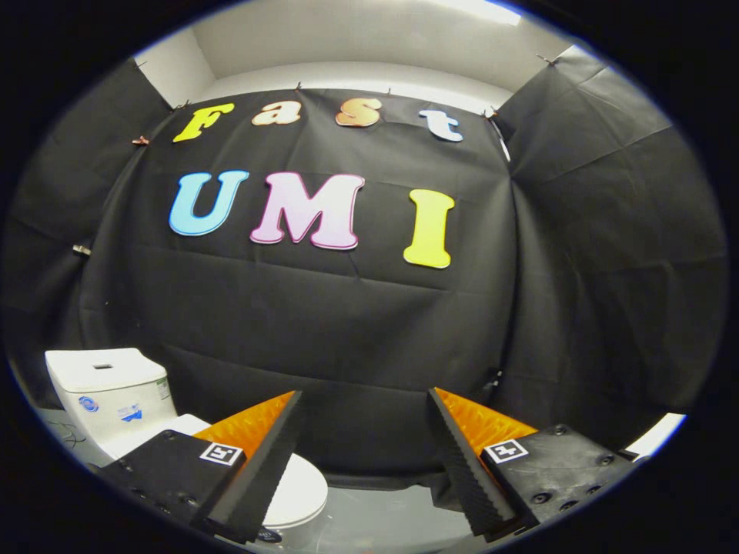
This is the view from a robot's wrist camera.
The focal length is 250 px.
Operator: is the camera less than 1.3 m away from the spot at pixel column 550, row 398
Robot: yes
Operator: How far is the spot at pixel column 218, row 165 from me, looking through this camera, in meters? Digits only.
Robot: 0.812
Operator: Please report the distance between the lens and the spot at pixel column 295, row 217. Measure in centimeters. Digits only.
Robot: 78.0
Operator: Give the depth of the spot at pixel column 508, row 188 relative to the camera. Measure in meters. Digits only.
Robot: 0.845
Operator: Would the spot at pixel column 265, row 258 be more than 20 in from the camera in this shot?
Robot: yes
